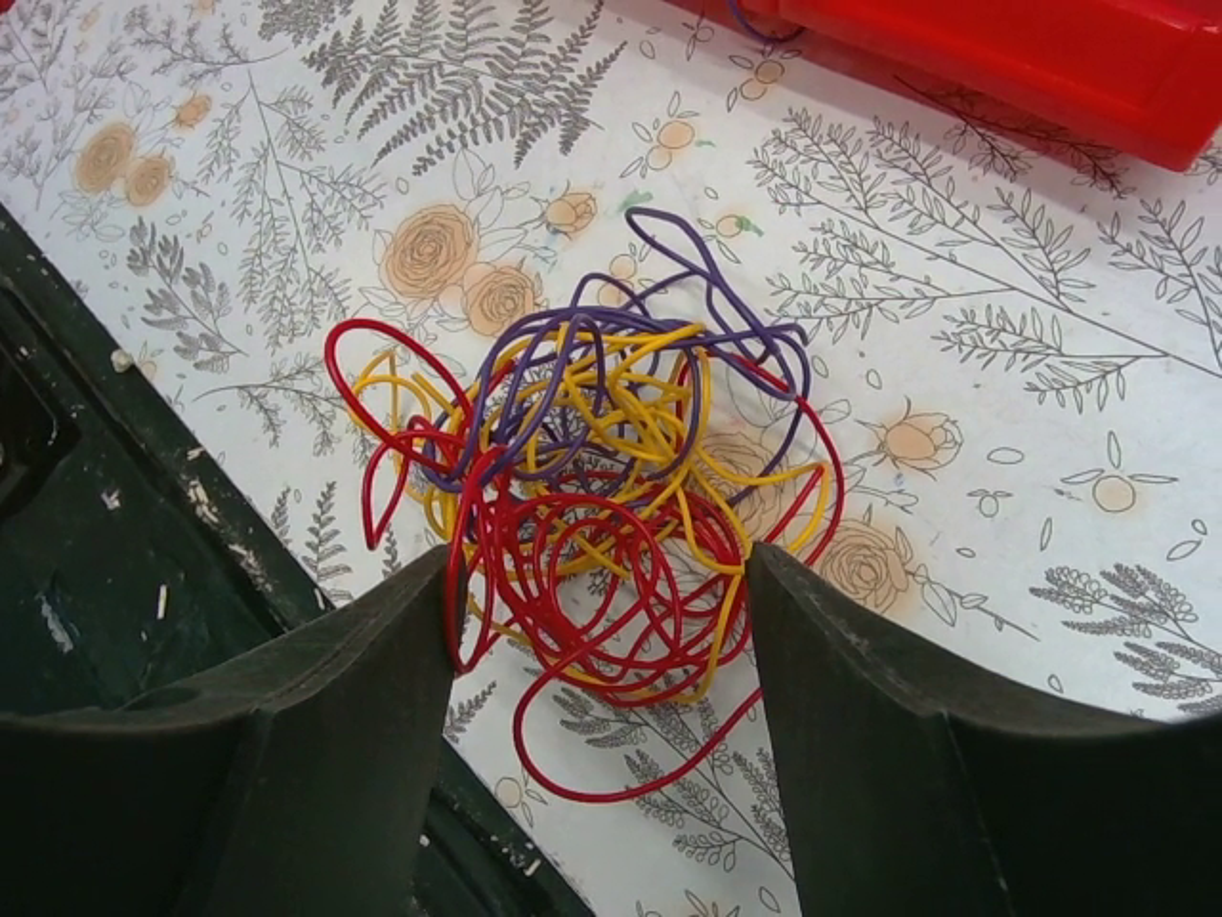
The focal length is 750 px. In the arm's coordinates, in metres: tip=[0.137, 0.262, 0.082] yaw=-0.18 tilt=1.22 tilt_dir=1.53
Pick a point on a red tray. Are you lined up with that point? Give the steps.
Red tray: pixel (1127, 71)
Going straight down, the gripper lands at: (677, 601)
Error right in the image ≈ 0.118 m
Error up in the image ≈ 0.114 m
Image right, in the arm's axes = (cos(yaw), sin(yaw)) = (cos(-0.18), sin(-0.18)) = (0.984, -0.179)
Image up, in the arm's axes = (-sin(yaw), cos(yaw)) = (0.179, 0.984)
Move = error right × image right + error up × image up = 0.118 × (0.984, -0.179) + 0.114 × (0.179, 0.984) = (0.137, 0.091) m
New position = tip + move = (0.137, 0.262) + (0.137, 0.091) = (0.274, 0.353) m
Length of the move = √(0.137² + 0.091²) = 0.164 m
Lined up (within 0.02 m)? 0.164 ≥ 0.02, so no
